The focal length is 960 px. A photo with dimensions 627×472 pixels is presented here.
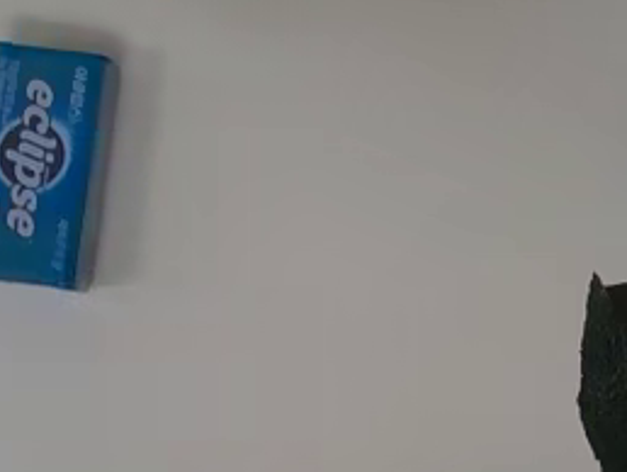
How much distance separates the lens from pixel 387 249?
1.069 feet

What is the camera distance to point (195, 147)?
1.080 feet

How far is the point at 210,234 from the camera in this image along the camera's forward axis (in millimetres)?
327

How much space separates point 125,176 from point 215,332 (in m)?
0.062

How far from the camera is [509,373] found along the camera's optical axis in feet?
1.057

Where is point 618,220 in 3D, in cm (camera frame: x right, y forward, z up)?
(10.4, 32.5, 0.5)

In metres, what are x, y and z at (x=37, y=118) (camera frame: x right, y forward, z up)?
(-0.089, 0.309, 0.038)

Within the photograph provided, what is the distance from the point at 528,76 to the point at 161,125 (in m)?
0.128

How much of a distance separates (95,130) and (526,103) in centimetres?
14.5

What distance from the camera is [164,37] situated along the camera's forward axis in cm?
33.2

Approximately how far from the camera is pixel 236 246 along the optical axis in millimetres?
327

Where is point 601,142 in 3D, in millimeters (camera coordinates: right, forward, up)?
(99, 327, 32)

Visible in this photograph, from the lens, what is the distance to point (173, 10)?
0.333 meters

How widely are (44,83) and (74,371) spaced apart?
9.6 centimetres

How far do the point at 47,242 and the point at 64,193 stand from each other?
16 millimetres

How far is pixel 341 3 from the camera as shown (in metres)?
0.332

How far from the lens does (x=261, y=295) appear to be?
32.5cm

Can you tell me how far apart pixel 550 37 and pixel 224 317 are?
0.148m
